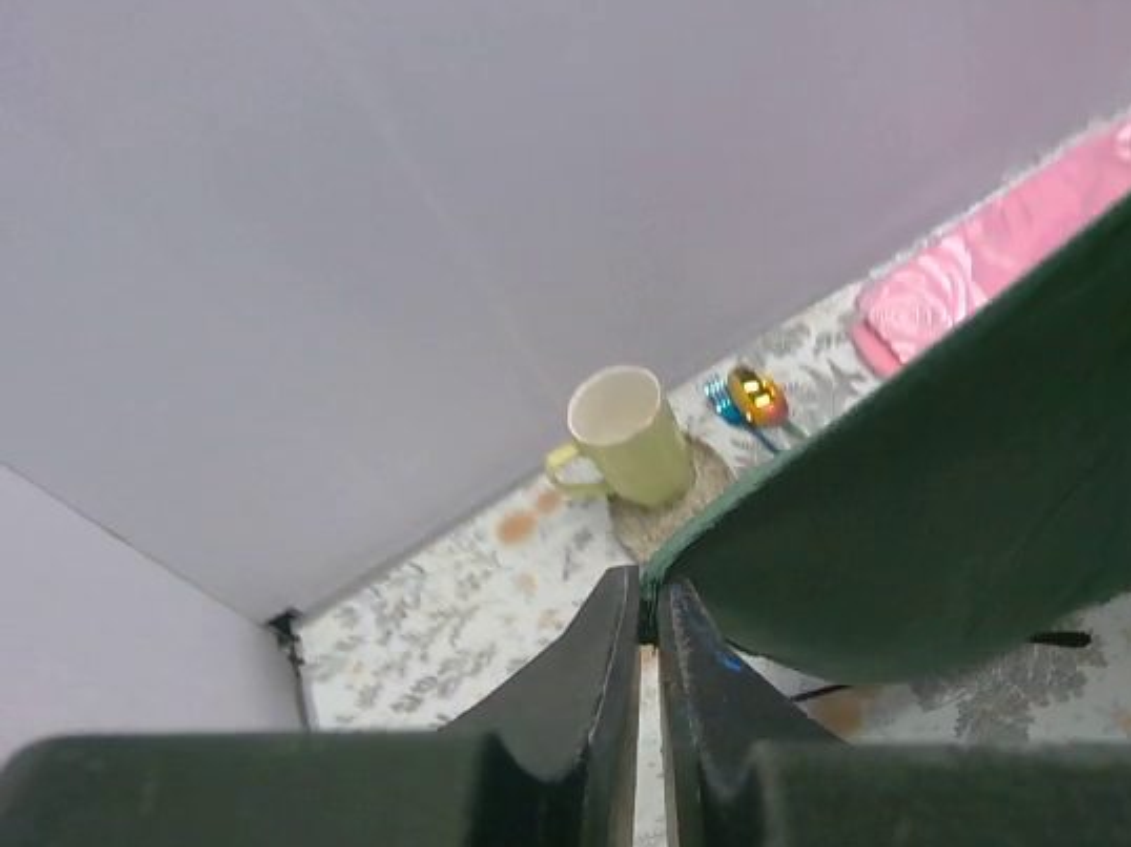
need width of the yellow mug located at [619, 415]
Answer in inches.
Around 3.9 in

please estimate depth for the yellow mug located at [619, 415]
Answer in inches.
Around 27.5 in

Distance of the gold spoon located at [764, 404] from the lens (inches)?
Around 29.6 in

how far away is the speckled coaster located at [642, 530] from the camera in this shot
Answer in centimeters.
Around 73.3 cm

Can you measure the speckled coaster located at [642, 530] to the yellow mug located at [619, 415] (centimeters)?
Around 10.7 cm

